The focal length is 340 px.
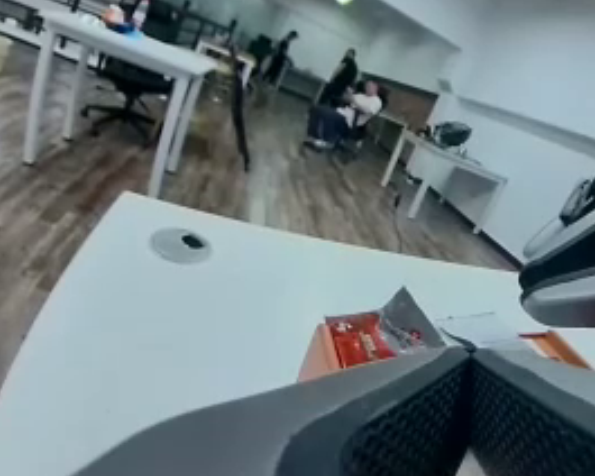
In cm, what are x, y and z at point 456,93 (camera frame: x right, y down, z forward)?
(208.1, -204.0, 410.9)

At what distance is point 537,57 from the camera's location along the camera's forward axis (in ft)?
8.92

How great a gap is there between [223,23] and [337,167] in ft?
10.75

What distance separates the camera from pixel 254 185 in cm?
269.4

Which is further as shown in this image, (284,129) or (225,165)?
(284,129)

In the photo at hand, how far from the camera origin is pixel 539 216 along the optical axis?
262.5cm

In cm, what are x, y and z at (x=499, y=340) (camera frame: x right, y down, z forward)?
(12.6, 7.4, 19.6)

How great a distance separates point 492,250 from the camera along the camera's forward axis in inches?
121.79

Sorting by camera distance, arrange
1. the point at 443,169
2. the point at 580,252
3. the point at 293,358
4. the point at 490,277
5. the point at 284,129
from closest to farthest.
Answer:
1. the point at 580,252
2. the point at 293,358
3. the point at 490,277
4. the point at 443,169
5. the point at 284,129

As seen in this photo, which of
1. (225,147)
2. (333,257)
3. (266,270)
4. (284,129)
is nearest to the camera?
(266,270)

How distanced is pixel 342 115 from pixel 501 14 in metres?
2.61

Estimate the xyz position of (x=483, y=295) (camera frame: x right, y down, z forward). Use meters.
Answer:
(0.295, 0.105, 0.506)

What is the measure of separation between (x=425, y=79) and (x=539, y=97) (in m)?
2.50

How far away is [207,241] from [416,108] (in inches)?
211.08

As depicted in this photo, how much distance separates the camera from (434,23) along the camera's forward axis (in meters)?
3.71

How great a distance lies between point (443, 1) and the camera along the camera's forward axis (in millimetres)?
3550

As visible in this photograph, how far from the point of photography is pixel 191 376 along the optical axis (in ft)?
0.88

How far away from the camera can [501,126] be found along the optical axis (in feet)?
10.68

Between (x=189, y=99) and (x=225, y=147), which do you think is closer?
(x=189, y=99)

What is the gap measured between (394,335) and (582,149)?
3.21m

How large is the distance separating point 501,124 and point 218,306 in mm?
3965

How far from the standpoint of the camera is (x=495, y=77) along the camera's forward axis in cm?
336.5

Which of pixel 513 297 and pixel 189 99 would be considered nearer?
pixel 513 297
